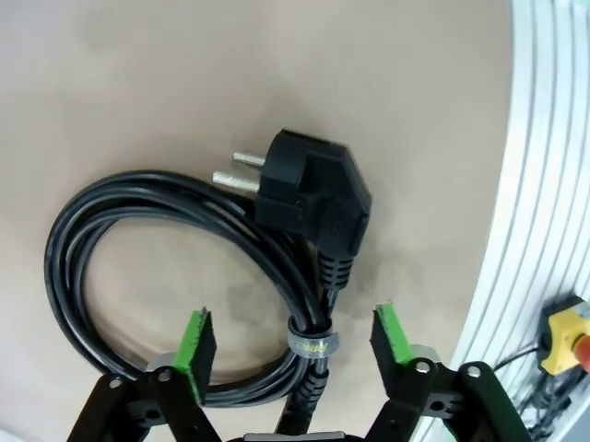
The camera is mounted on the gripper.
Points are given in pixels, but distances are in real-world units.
Distance, the spot at pixel (98, 356) to the spot at pixel (426, 308)?
Answer: 192 mm
Camera-to-spot at pixel (548, 181) range?
Answer: 280 mm
depth from camera for the spot at pixel (328, 286)
Answer: 132 mm
The spot at pixel (135, 260) — depth?
Answer: 152 mm
Has the spot at pixel (98, 356) got more than 100 mm of space between it and the camera? (yes/no)
Answer: yes
